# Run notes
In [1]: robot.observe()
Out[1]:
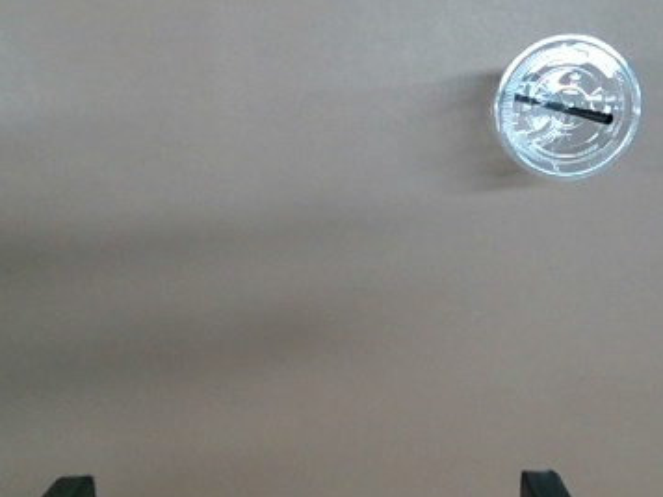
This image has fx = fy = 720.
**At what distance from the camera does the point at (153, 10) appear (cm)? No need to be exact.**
62 centimeters

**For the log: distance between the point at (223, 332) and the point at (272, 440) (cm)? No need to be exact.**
11 centimeters

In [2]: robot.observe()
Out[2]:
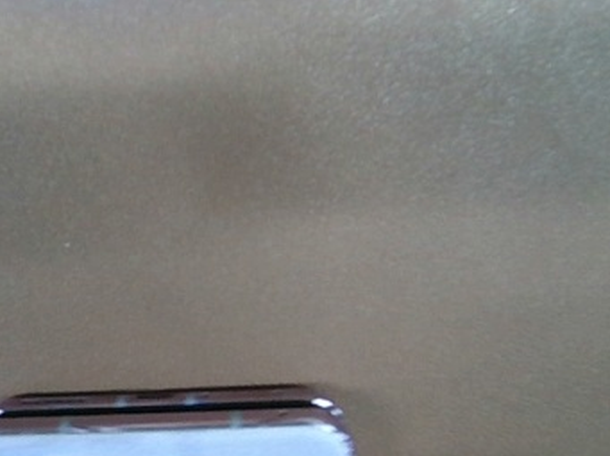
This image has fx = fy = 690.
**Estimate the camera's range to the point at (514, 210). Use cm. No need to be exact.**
14 centimeters

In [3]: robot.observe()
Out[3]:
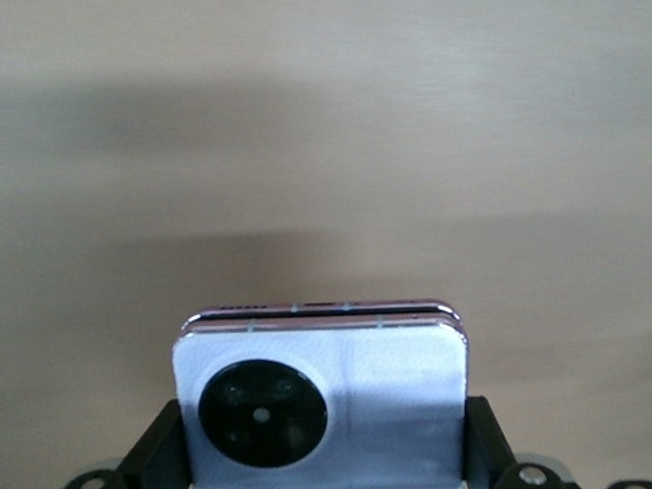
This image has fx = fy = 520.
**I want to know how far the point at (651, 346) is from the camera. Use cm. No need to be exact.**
27 centimeters

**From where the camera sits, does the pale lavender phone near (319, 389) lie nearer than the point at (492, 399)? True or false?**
True

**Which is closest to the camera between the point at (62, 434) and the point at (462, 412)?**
The point at (462, 412)

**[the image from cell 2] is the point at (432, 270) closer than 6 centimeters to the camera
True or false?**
False

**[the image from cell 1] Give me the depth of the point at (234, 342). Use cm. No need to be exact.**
68 centimeters

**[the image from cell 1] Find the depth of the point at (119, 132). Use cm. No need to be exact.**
65 centimeters

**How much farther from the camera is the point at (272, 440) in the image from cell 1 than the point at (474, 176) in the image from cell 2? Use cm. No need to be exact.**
56 centimeters

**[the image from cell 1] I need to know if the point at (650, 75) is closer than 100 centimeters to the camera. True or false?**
True

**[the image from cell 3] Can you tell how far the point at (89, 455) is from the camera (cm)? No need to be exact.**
28 centimeters

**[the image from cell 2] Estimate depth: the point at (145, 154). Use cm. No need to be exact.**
13 centimeters

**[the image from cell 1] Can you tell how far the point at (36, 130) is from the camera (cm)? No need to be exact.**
65 centimeters

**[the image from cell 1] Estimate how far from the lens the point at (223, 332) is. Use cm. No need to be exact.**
68 centimeters

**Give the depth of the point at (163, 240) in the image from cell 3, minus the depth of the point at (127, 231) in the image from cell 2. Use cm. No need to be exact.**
12 centimeters

